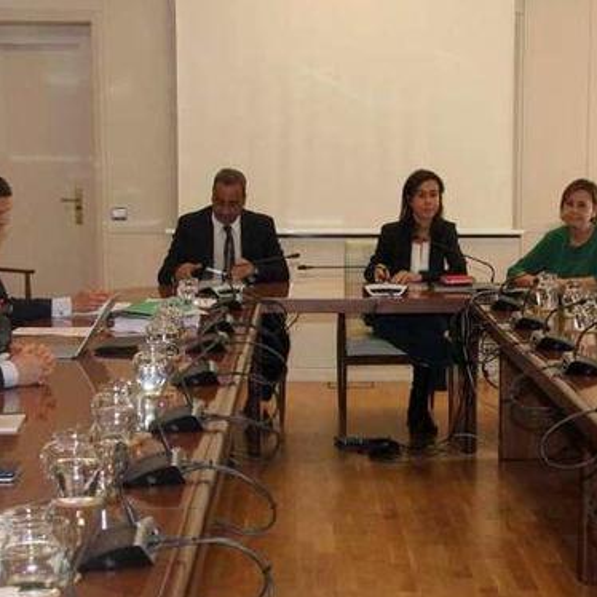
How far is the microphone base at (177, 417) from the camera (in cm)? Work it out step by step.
Opposite edges: (150, 425), (204, 423)
Physical span: about 11.4 cm
Span in pixels = sqrt((204 - 150)^2 + (425 - 423)^2) = 54 px
Focal length: about 1480 px
Distance = focal length * physical span / span in pixels = 1480 * 11.4 / 54 = 312.4 cm
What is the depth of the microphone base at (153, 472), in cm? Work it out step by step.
Opposite edges: (121, 477), (183, 471)
Physical span: about 10.9 cm
Span in pixels = sqrt((183 - 121)^2 + (477 - 471)^2) = 62 px
Distance = focal length * physical span / span in pixels = 1480 * 10.9 / 62 = 260.2 cm
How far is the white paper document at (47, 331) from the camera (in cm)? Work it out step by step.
Opposite edges: (12, 331), (90, 331)
Physical span: about 25.9 cm
Span in pixels = 90 - 12 = 78 px
Distance = focal length * physical span / span in pixels = 1480 * 25.9 / 78 = 491.4 cm
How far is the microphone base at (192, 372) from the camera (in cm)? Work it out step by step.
Opposite edges: (172, 376), (218, 373)
Physical span: about 12.0 cm
Span in pixels = sqrt((218 - 172)^2 + (376 - 373)^2) = 46 px
Distance = focal length * physical span / span in pixels = 1480 * 12.0 / 46 = 386.1 cm
